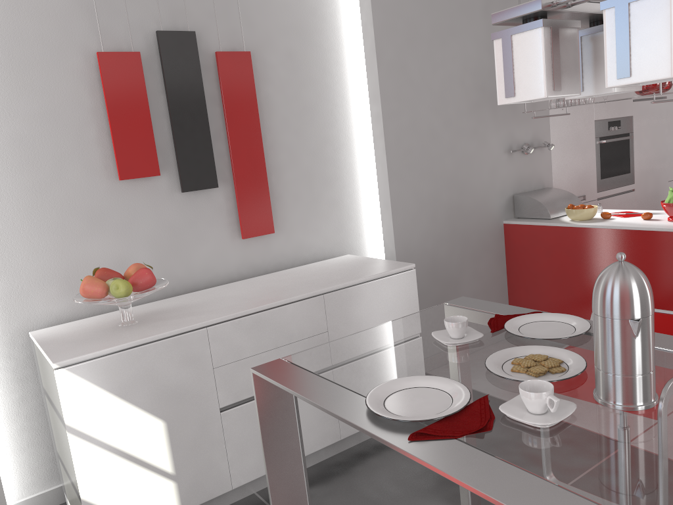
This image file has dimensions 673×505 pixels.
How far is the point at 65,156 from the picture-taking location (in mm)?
2729

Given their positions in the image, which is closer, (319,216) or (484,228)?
(319,216)

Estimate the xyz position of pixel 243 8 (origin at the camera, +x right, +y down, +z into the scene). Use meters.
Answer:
(-0.51, -1.33, 3.18)

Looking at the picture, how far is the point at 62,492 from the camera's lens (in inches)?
111

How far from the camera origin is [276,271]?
3.43 m

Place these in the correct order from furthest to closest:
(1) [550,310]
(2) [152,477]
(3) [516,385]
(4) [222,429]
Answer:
(1) [550,310], (4) [222,429], (2) [152,477], (3) [516,385]

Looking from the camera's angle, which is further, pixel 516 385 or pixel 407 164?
pixel 407 164

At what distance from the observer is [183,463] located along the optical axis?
8.07 ft

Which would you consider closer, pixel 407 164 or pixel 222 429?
pixel 222 429

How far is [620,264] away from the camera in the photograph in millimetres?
1068

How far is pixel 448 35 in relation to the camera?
3.78 m

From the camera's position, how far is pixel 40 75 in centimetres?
264

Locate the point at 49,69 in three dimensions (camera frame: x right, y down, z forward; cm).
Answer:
(-131, -84, 266)

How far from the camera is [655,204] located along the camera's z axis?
17.9 feet

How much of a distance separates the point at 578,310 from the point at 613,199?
1.65m

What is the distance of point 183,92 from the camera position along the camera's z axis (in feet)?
9.73

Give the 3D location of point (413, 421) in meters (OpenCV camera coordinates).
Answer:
(0.15, 0.32, 1.10)

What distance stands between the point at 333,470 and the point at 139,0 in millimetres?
2487

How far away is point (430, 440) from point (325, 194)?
2638 millimetres

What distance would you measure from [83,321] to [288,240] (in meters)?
1.23

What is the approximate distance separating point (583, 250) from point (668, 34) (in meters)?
3.20

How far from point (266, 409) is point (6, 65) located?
2049 millimetres

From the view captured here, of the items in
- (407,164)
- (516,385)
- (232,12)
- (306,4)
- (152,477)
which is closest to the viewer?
(516,385)
